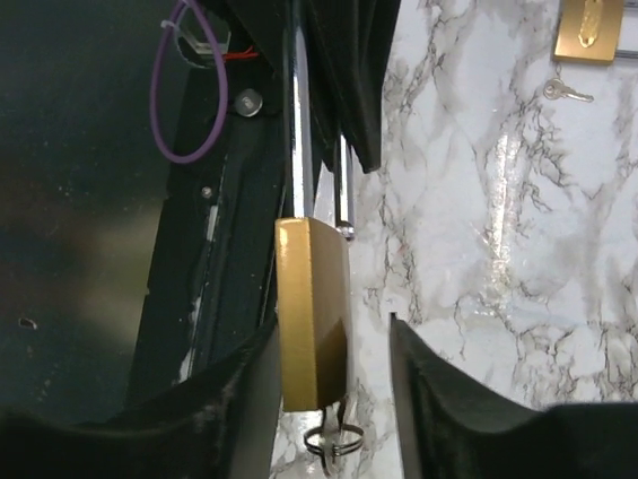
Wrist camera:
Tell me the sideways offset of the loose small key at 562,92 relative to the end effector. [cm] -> 20.1 to the right
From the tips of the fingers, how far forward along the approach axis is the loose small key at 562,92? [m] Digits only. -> 0.305
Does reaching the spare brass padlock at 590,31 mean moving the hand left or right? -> right
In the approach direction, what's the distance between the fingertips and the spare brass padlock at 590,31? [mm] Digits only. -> 333
